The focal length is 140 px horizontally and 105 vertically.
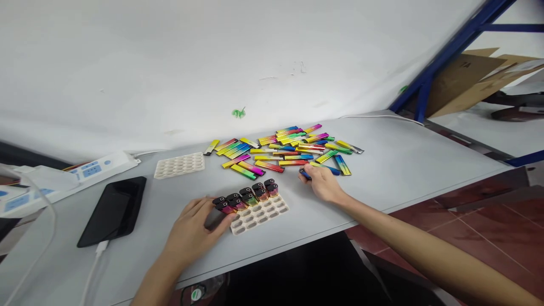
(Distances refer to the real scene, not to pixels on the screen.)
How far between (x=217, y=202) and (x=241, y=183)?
0.105m

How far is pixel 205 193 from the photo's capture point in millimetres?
317

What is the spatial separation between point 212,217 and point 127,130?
376 millimetres

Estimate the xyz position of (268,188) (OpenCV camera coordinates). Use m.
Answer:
(-0.011, 0.082, 0.240)

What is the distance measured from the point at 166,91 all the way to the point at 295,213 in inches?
18.06

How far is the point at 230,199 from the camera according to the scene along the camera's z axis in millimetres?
227

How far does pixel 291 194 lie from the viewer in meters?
0.313

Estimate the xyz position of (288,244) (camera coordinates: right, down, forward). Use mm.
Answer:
(24, 215, 243)

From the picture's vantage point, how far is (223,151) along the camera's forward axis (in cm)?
39.6

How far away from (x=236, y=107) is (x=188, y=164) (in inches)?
9.56

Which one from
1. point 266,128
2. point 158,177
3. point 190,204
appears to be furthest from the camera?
point 266,128

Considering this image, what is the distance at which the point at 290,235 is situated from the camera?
24.9 centimetres

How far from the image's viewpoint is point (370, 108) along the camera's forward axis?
1.854 feet

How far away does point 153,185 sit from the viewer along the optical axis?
1.102 ft

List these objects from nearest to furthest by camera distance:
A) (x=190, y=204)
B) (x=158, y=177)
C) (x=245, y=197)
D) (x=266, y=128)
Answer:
(x=245, y=197) → (x=190, y=204) → (x=158, y=177) → (x=266, y=128)

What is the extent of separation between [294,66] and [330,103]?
212 mm

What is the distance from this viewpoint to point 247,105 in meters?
0.375

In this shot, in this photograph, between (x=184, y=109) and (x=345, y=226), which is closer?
(x=345, y=226)

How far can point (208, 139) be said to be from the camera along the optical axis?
43.6cm

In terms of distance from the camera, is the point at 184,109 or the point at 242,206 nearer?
the point at 242,206

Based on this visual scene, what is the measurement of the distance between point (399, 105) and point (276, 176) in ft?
2.150

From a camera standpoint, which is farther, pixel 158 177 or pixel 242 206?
pixel 158 177

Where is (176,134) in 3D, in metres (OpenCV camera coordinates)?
(-0.286, -0.074, 0.391)
